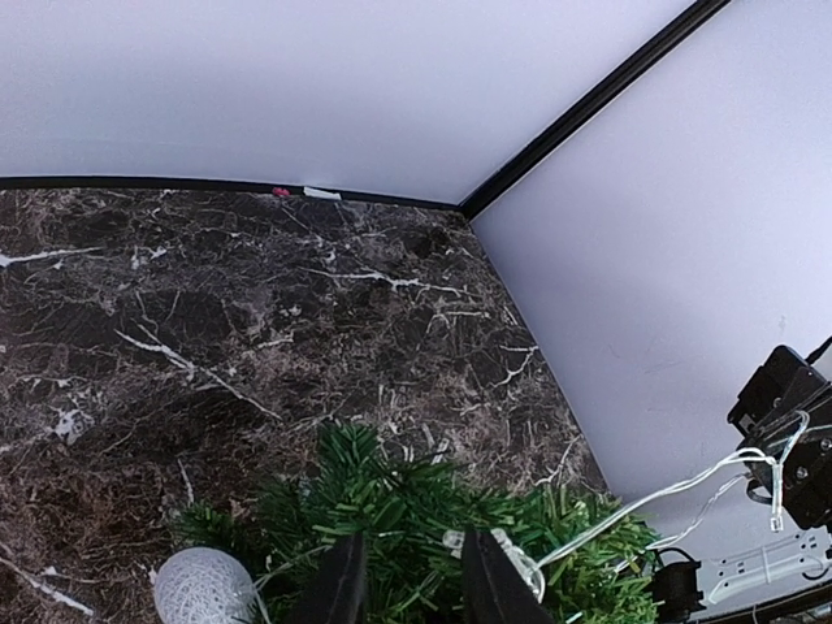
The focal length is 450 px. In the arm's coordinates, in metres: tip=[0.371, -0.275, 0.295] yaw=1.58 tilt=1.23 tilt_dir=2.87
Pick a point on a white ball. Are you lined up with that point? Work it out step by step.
White ball: at (203, 585)
Spot straight below the gripper: (240, 578)
Gap right in the picture: about -0.017 m
Gap up in the picture: about -0.007 m
Picture right, in the arm's axes = (cos(yaw), sin(yaw)) = (cos(1.58), sin(1.58)) = (-0.009, 1.000)
Picture up, in the arm's axes = (-sin(yaw), cos(yaw)) = (-1.000, -0.009)
Move = gap right * picture right + gap up * picture up = -0.017 * (-0.009, 1.000) + (-0.007) * (-1.000, -0.009) = (0.007, -0.017) m
New position = tip + move = (0.371, -0.275) + (0.007, -0.017) = (0.378, -0.292) m
Length of the move = sqrt(0.007^2 + (-0.017)^2) = 0.018 m
Lined up (within 0.02 m)? 0.018 < 0.02, so yes
